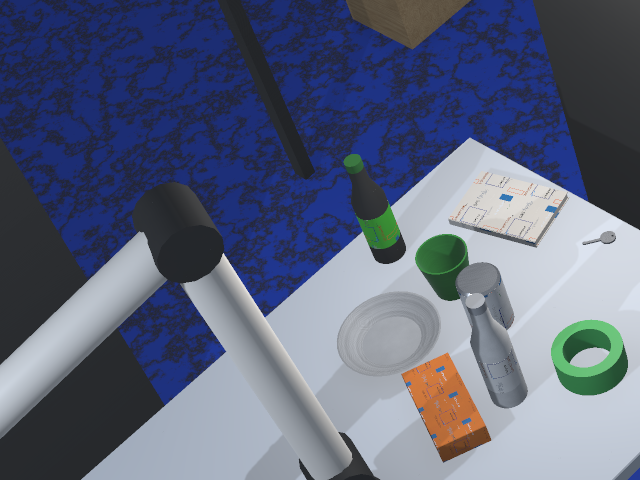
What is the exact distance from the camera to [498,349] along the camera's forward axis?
8.358 ft

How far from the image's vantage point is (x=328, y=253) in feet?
13.454

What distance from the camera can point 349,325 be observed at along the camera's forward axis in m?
2.839

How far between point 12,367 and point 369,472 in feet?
2.008

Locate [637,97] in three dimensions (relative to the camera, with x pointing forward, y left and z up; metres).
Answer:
(3.000, -0.566, 0.254)

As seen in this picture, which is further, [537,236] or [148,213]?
[537,236]

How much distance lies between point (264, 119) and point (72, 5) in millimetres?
966

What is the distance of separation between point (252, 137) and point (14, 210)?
126.9 centimetres

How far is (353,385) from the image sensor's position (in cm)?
277.4

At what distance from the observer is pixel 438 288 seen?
110.51 inches

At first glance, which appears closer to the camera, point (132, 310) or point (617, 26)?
point (132, 310)

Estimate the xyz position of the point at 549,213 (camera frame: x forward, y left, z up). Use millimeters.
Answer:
(2878, -393, 45)

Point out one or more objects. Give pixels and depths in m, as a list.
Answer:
- cup (443, 263): 2.856 m
- box (446, 407): 2.633 m

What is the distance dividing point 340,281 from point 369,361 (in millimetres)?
203

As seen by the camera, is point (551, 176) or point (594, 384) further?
point (551, 176)

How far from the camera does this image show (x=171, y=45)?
15.947 ft

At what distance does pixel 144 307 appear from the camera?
4170mm

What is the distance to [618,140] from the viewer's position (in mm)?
3160
